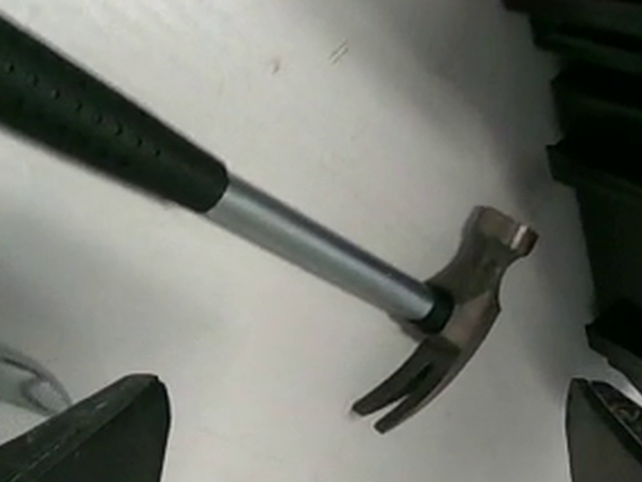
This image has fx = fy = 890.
the depth at pixel (261, 308)? Give it in centimetres.
Somewhere near 25.6 centimeters.
Tell me by how much pixel (480, 125) is farther from the camera than pixel (575, 415). Give it in centimetres.
Pixel (480, 125) is farther by 13.7 centimeters.
I'd like the distance from the camera to pixel (308, 315). Give it in centimetres.
Pixel (308, 315) sits about 26.7 centimeters away.
Report the depth value at pixel (297, 442). Give it in centimetres.
28.2 centimeters, roughly.
